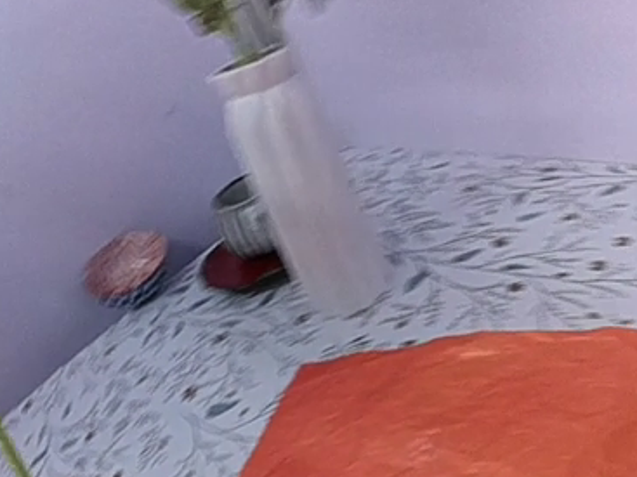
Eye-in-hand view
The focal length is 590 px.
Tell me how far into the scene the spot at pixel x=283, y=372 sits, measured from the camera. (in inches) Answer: 19.7 inches from the camera.
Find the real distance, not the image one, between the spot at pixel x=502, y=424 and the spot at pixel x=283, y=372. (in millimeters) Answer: Best guess: 219 millimeters.
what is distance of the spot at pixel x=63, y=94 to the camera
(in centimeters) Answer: 68.8 centimeters from the camera.
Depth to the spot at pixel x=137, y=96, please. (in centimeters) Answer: Roughly 75.6 centimeters from the viewpoint.
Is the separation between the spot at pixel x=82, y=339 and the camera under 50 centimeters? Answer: no
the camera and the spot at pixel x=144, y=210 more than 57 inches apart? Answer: no
